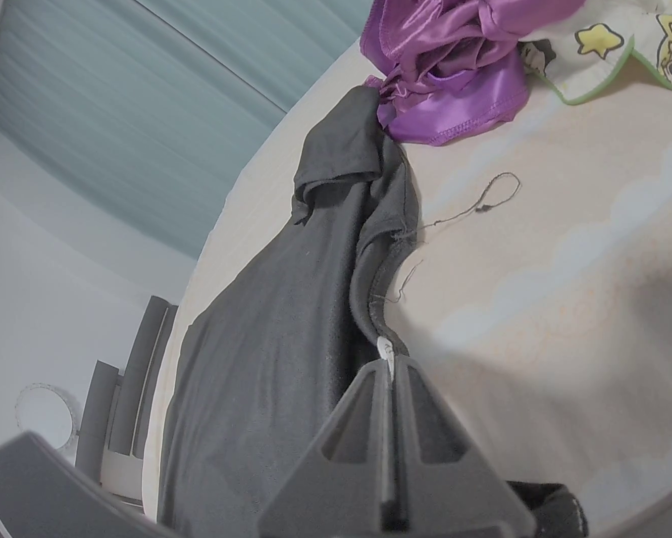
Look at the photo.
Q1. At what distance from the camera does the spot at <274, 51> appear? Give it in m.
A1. 1.097 metres

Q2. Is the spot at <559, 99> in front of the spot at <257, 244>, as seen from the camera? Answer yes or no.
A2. yes

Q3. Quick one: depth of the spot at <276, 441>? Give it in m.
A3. 0.145 metres

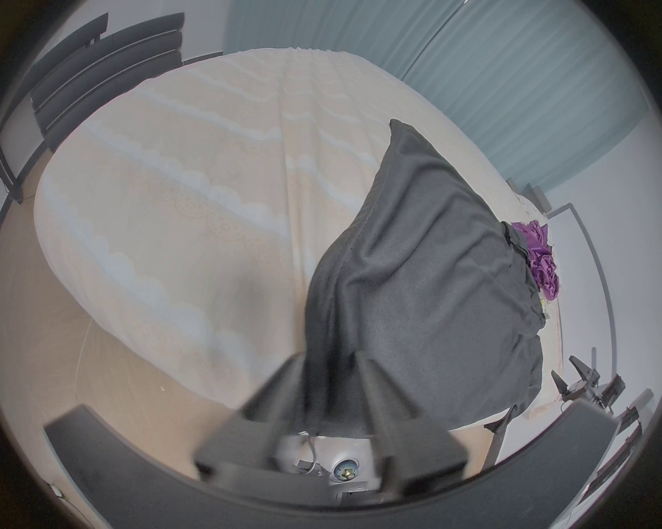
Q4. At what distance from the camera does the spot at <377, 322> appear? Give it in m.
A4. 0.113 metres

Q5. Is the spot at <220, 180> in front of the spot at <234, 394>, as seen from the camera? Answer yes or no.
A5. no

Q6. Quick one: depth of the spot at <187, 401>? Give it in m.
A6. 0.066 metres

